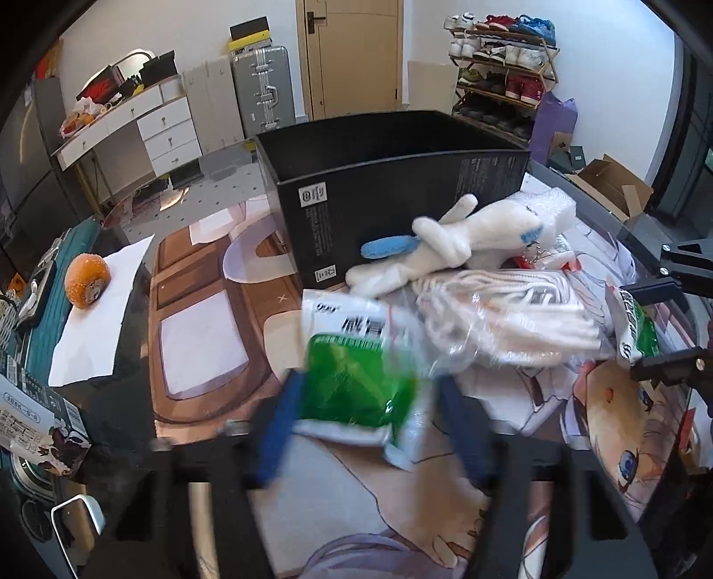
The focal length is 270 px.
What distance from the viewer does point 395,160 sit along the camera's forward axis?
0.393ft

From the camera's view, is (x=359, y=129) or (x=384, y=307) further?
(x=359, y=129)

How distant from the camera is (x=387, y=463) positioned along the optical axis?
10.5 cm

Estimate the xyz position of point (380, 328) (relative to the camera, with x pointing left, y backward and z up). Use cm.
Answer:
(-0.5, -12.6, -0.9)

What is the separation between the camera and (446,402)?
91mm

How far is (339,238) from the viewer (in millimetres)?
142

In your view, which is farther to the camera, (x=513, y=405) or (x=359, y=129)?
(x=359, y=129)

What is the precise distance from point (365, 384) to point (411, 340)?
33 millimetres

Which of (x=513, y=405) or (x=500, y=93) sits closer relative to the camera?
(x=513, y=405)

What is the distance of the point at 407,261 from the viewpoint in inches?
5.94

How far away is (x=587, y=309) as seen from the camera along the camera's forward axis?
0.155 metres

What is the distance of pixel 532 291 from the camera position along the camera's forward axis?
130mm

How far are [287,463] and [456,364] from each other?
9.0 centimetres

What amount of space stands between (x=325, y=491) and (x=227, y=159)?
193.3cm

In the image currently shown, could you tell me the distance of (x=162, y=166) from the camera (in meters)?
1.196

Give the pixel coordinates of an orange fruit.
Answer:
[87,281]

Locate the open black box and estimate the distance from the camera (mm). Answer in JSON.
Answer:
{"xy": [401, 192], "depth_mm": 136}

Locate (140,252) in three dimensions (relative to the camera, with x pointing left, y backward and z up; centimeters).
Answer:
(23.8, -20.7, 6.0)

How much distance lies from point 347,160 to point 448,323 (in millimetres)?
178
